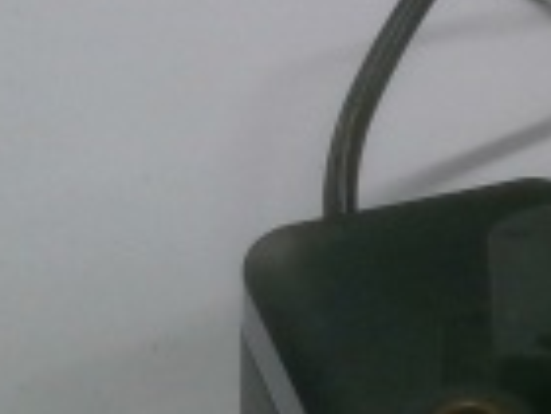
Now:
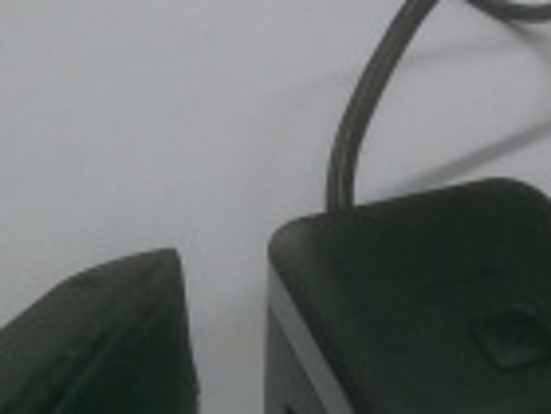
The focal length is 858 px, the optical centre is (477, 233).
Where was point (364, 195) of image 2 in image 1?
[368, 195]
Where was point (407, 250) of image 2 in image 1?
[421, 269]
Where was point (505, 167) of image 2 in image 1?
[535, 162]
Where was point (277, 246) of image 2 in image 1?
[255, 262]
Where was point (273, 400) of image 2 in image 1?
out of view
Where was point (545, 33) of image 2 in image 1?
out of view
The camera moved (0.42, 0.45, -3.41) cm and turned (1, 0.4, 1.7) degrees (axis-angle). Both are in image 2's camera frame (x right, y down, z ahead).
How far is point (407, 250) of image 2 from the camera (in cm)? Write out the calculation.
In image 1: (421, 269)
Lens distortion: small
Without the rotation = (421, 269) rotated by (-1, -0.4, -1.7) degrees = (416, 286)
Parallax in y = 286 - 250 = 36 px
Pixels from centre = 286 - 233 = 53 px
Depth = (focal length * move down - pixels from centre * move ahead) / parallax = (858 * 0.45 - 53 * (-3.41)) / 36 = (386.1 - (-180.73)) / 36 = 566.83 / 36 = 15.7 cm
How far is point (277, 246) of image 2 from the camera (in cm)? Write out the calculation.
In image 1: (255, 262)
Lens distortion: small
Without the rotation = (255, 262) rotated by (-1, -0.4, -1.7) degrees = (250, 284)
Parallax in y = 284 - 246 = 38 px
Pixels from centre = 284 - 233 = 51 px
Depth = (focal length * move down - pixels from centre * move ahead) / parallax = (858 * 0.45 - 51 * (-3.41)) / 38 = (386.1 - (-173.91)) / 38 = 560.01 / 38 = 14.7 cm
